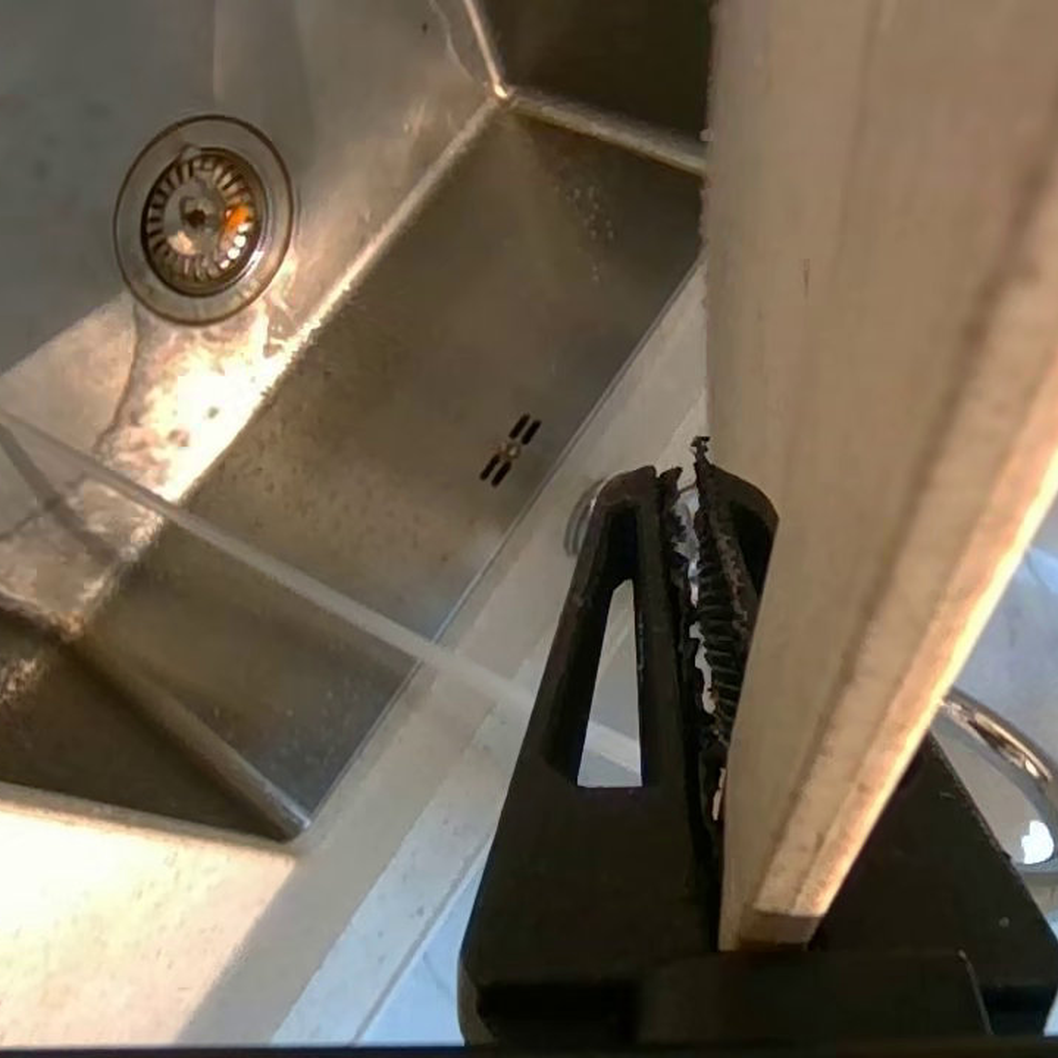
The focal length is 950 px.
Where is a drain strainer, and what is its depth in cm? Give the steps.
Position in the image: (206, 200)
Edges: (204, 116), (204, 322)
Size in pixels = 322 − 116 = 206 px
Actual size ≈ 11.3 cm
Distance from the camera = focal length × actual size ÷ size in pixels = 950 × 11.3 ÷ 206 = 52.1 cm
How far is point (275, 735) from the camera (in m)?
0.531
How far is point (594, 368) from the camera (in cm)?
58.7
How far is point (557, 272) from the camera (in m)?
0.615
